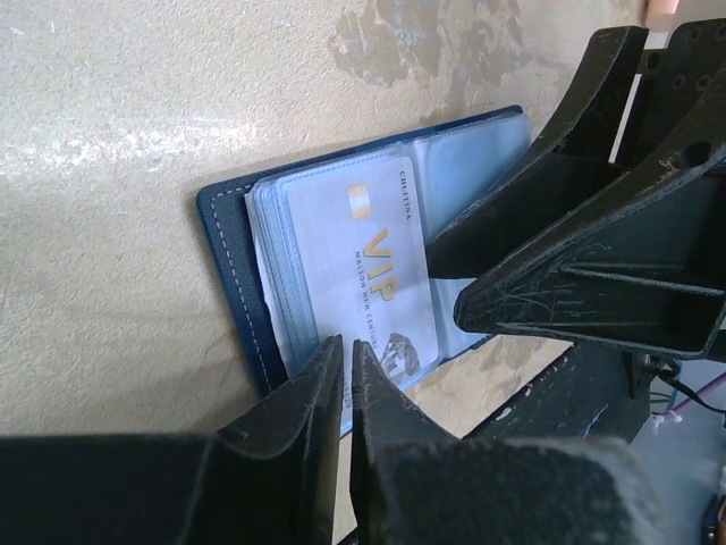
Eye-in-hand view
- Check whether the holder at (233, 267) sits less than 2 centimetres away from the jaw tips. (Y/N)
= N
